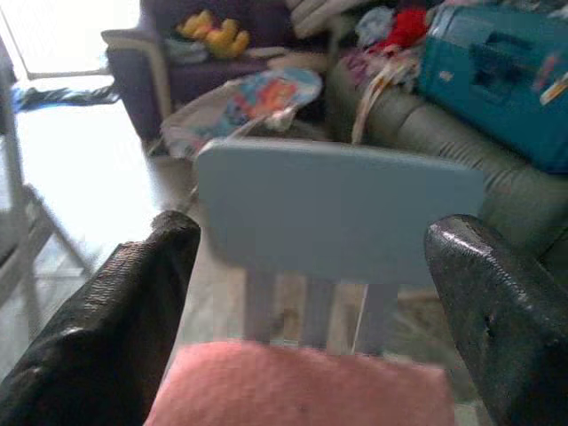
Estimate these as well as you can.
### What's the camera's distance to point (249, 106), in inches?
55.4

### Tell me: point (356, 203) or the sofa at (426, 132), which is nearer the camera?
point (356, 203)

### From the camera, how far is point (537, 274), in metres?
0.069

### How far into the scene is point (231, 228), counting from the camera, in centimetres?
46.8

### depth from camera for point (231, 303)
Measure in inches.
37.9

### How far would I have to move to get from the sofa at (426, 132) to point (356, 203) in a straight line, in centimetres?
66.2

